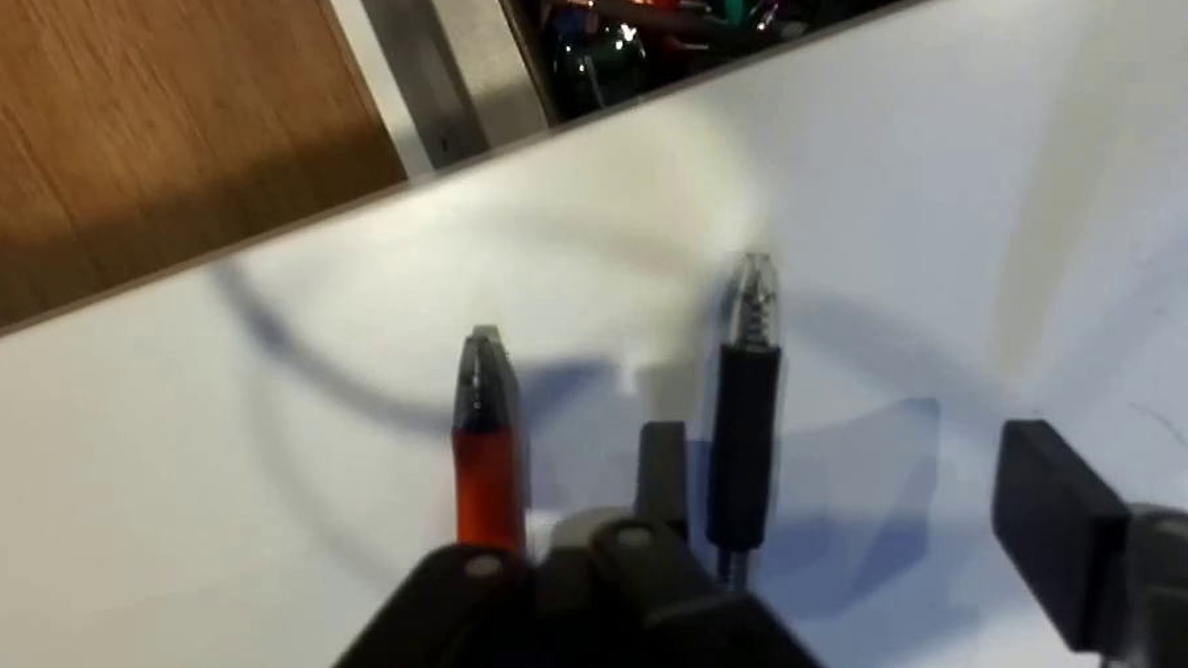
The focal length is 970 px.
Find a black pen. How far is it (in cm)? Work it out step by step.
Location: (745, 435)
Opposite edges: (714, 416), (777, 422)
Apparent size = sqrt((777 - 714)^2 + (422 - 416)^2) = 63 px
Physical size ≈ 1.1 cm
Depth = focal length * physical size / apparent size = 970 * 1.1 / 63 = 16.9 cm
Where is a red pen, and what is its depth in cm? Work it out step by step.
Location: (489, 488)
Opposite edges: (453, 445), (523, 441)
Apparent size = sqrt((523 - 453)^2 + (445 - 441)^2) = 70 px
Physical size ≈ 1.2 cm
Depth = focal length * physical size / apparent size = 970 * 1.2 / 70 = 16.6 cm
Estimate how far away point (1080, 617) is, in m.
0.136
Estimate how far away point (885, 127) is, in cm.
16.7
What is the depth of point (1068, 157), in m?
0.171
